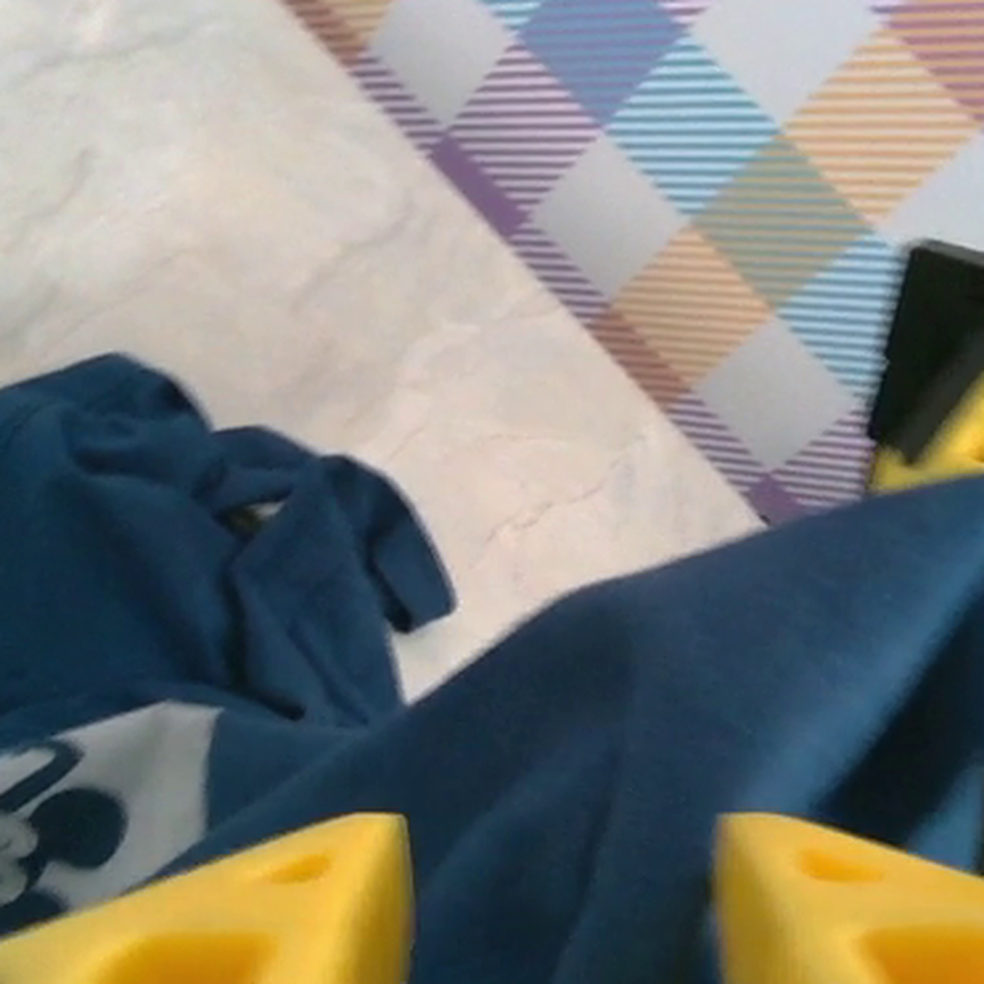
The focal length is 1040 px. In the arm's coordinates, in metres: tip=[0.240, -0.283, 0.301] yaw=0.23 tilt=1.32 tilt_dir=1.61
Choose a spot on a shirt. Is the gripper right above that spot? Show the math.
Shirt: pixel (702, 712)
Spot straight below the gripper: below the picture
Gap right in the picture ≈ 0.011 m
Gap up in the picture ≈ 0.016 m
Picture right, in the arm's axes = (cos(yaw), sin(yaw)) = (cos(0.23), sin(0.23)) = (0.974, 0.228)
Picture up, in the arm's axes = (-sin(yaw), cos(yaw)) = (-0.228, 0.974)
Move = gap right × picture right + gap up × picture up = 0.011 × (0.974, 0.228) + 0.016 × (-0.228, 0.974) = (0.007, 0.018) m
Target = tip + move = (0.240, -0.283) + (0.007, 0.018) = (0.247, -0.265) m
Distance to move = √(0.007² + 0.018²) = 0.019 m
Lined up (within 0.02 m)? 0.019 < 0.02, so yes
